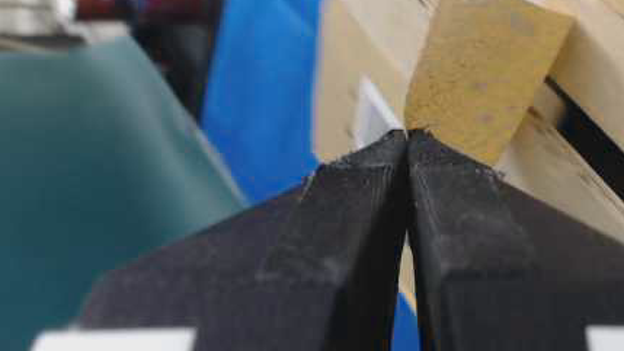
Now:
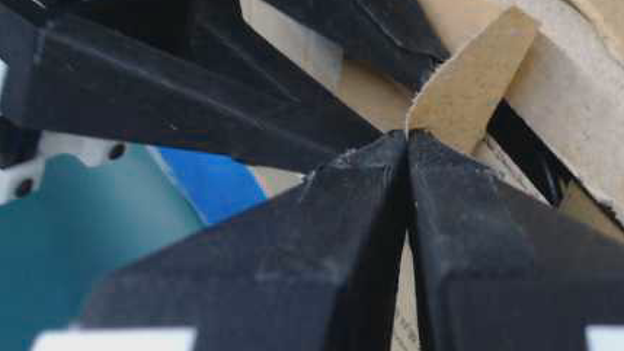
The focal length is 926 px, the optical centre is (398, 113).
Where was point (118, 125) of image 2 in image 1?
moved
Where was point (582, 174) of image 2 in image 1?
out of view
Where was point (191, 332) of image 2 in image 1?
on the gripper
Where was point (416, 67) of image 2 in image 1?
moved
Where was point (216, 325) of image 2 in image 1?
on the gripper
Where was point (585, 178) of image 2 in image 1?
out of view
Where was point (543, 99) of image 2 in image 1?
out of view
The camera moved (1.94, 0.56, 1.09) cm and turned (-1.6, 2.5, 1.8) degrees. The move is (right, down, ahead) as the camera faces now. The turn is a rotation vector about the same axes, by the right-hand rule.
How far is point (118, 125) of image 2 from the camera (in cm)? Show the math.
In image 1: it moved, so can't triangulate
Depth by eye ≈ 16.4 cm
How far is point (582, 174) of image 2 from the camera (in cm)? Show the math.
In image 1: out of view, so can't triangulate
Depth by eye ≈ 16.9 cm
